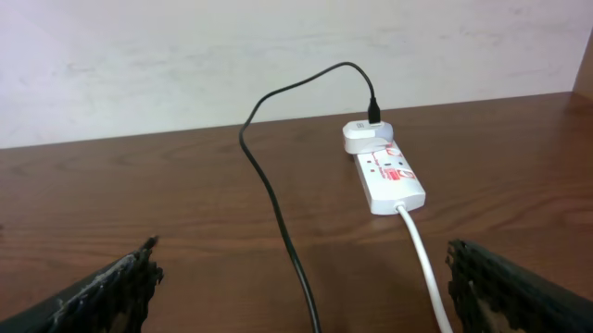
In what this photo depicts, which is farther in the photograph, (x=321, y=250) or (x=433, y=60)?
(x=433, y=60)

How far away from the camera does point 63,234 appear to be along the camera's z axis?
38.2 cm

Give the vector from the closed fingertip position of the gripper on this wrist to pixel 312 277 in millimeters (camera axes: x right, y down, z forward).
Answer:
(18, 73, 191)

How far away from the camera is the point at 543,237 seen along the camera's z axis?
295 mm

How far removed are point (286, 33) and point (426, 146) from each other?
309 millimetres

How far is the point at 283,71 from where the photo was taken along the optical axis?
22.41 inches

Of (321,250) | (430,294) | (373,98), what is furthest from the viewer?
(373,98)

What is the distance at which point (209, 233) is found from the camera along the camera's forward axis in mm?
353

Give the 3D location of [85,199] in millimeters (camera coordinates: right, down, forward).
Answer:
(-311, 52, 446)

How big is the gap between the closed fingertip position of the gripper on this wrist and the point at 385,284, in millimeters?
209

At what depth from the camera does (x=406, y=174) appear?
36.8 centimetres

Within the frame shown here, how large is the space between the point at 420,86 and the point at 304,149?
0.28 metres

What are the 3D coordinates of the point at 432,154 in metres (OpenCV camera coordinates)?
(0.207, -0.015, 0.448)

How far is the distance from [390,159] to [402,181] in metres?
0.05

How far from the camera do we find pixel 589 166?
38.4cm

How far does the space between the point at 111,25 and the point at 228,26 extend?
202 millimetres

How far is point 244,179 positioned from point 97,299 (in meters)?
0.38

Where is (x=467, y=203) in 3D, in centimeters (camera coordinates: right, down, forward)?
(20.3, 4.6, 34.9)

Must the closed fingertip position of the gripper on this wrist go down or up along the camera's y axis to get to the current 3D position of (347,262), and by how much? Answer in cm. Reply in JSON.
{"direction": "down", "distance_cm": 6.2}

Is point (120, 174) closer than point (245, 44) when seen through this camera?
Yes

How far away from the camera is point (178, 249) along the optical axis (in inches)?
13.31

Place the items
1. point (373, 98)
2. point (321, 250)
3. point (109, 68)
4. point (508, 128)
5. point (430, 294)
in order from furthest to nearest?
1. point (109, 68)
2. point (508, 128)
3. point (373, 98)
4. point (321, 250)
5. point (430, 294)

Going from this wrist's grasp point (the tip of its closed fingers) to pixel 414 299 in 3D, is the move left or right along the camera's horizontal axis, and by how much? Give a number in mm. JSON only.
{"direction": "right", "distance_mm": 103}

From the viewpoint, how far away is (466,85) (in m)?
0.59

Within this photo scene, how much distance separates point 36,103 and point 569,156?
90.6 centimetres

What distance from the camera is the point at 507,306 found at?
0.06m
